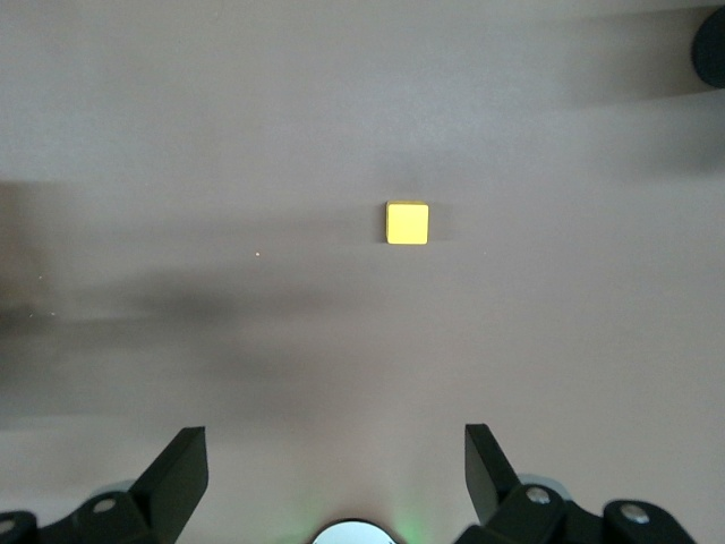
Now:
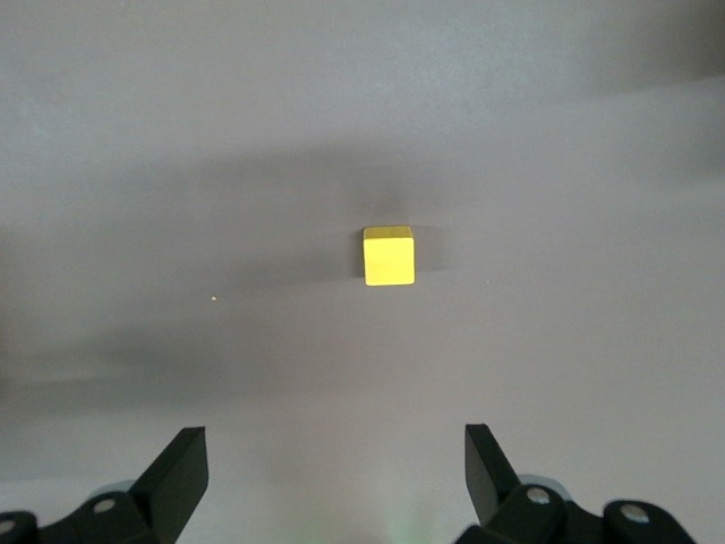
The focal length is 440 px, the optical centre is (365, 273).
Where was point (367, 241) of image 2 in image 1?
[390, 206]
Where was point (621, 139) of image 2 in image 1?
[592, 141]
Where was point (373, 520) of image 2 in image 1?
[376, 471]
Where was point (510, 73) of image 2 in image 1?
[507, 85]
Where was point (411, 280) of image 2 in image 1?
[424, 241]
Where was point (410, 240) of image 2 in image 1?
[426, 207]
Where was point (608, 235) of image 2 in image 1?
[583, 218]
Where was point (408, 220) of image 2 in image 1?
[423, 196]
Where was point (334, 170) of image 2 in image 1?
[367, 152]
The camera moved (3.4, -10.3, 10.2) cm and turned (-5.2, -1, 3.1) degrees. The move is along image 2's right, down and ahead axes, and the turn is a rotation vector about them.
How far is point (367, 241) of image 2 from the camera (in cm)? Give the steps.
Same point in image 1: (390, 206)
Lens distortion: small
With the camera's turn undone = (390, 206) rotated by (5.2, 1, -3.1) degrees = (393, 163)
Shift in y = 163 − 241 = -78 px
Pixels from centre = 163 − 273 = -110 px
Depth = (focal length × move down − pixels from centre × move ahead) / shift = (440 × (-10.3) − (-110) × 10.2) / (-78) = (-4532 − (-1122)) / (-78) = -3410 / (-78) = 43.7 cm
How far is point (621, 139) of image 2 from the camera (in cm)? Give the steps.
Same point in image 1: (592, 141)
Lens distortion: small
With the camera's turn undone = (592, 141) rotated by (5.2, 1, -3.1) degrees = (601, 82)
Shift in y = 82 − 139 = -57 px
Pixels from centre = 82 − 273 = -191 px
Depth = (focal length × move down − pixels from centre × move ahead) / shift = (440 × (-10.3) − (-191) × 10.2) / (-57) = (-4532 − (-1948.2)) / (-57) = -2583.8 / (-57) = 45.3 cm
